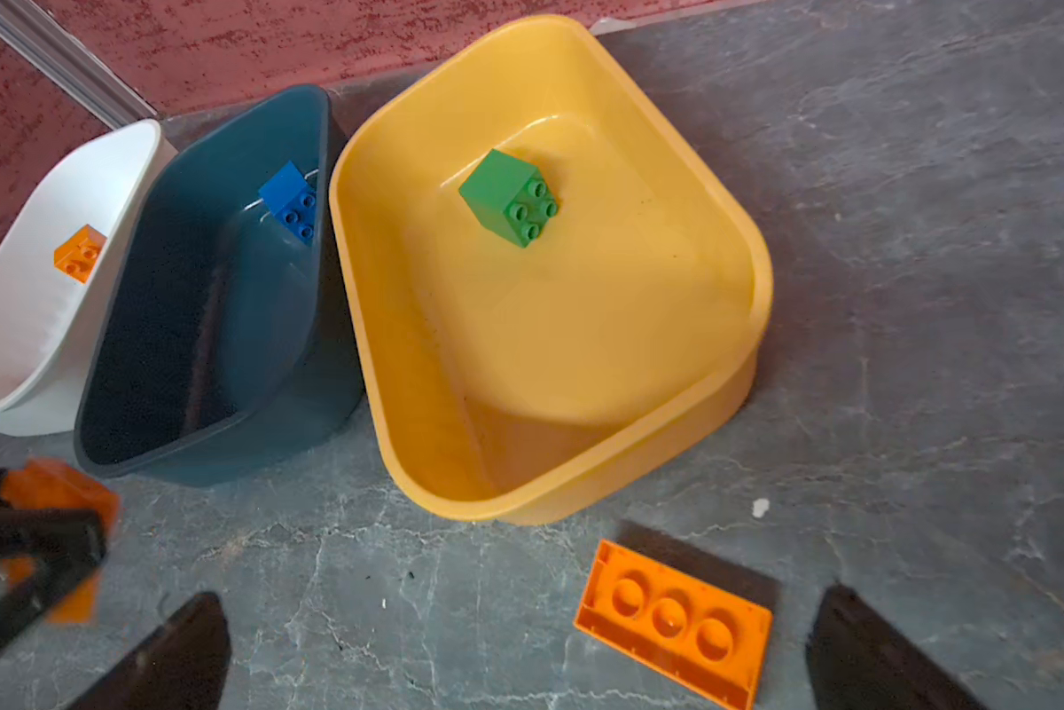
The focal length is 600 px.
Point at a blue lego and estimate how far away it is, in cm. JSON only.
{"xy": [286, 194], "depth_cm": 41.5}
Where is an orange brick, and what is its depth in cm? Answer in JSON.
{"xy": [74, 256], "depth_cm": 44.1}
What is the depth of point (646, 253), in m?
0.304
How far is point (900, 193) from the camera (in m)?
0.267
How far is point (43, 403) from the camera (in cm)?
39.5
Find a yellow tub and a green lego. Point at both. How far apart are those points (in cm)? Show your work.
Yellow tub: at (559, 360), depth ~ 29.5 cm
Green lego: at (505, 190), depth ~ 32.1 cm
Difference in the image plane ~ 8.7 cm
Depth difference = 32.1 - 29.5 = 2.6 cm
Straight-line distance = sqrt(difference in the image plane**2 + depth difference**2) = sqrt(8.7**2 + 2.6**2) = 9.1 cm
